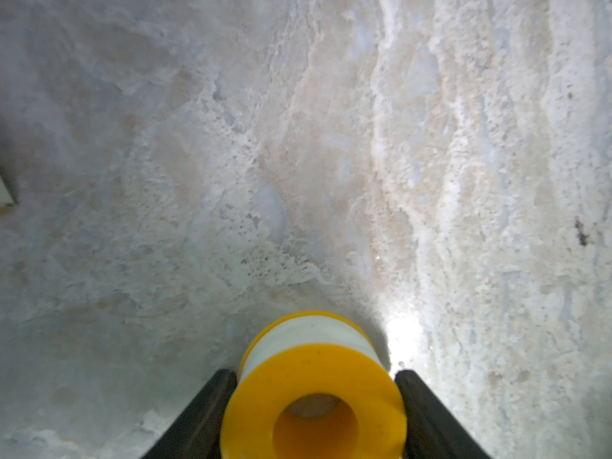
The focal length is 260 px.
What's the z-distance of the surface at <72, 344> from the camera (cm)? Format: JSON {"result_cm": 10.3}
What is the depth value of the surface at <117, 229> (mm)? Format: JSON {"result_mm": 99}
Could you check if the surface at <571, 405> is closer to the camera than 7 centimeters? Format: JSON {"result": false}
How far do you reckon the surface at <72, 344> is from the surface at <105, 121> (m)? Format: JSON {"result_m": 0.080}
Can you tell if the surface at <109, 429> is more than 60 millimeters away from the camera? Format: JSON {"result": true}
